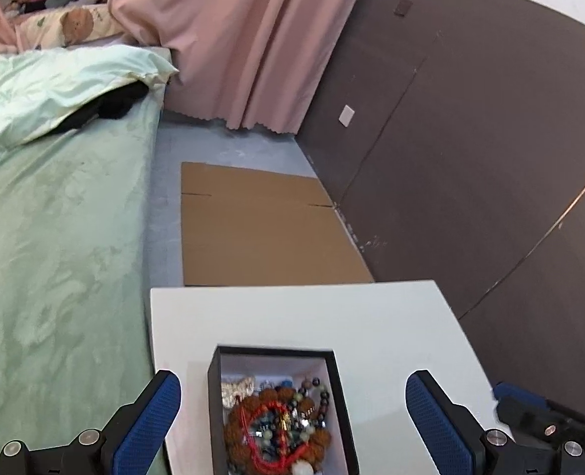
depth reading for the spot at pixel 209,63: 50 inches
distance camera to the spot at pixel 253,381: 10 inches
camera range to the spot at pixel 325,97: 59 inches
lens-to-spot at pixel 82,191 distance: 14 inches
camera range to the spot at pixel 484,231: 28 inches
